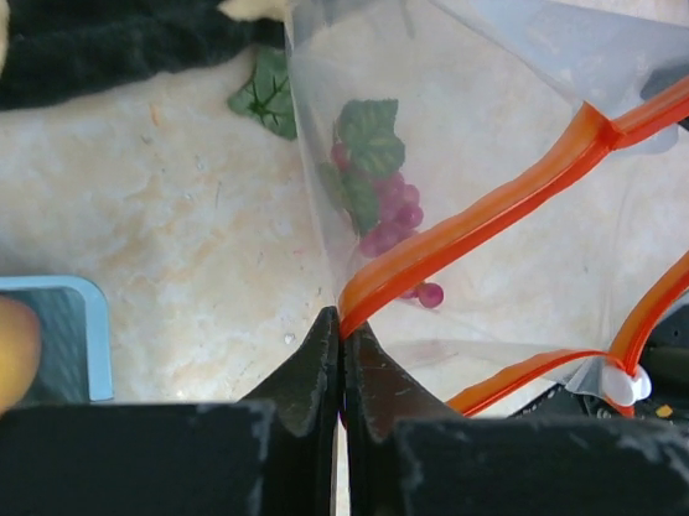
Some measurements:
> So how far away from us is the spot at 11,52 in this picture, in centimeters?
23.8 centimeters, roughly.
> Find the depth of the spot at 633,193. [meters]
I'd estimate 0.522 meters.
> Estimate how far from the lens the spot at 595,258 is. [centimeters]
Around 49.8 centimeters.
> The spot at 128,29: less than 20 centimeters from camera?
Nope
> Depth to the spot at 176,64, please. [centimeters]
Its depth is about 29.0 centimeters.
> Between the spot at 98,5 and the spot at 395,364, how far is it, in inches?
Around 9.8 inches, point to point.
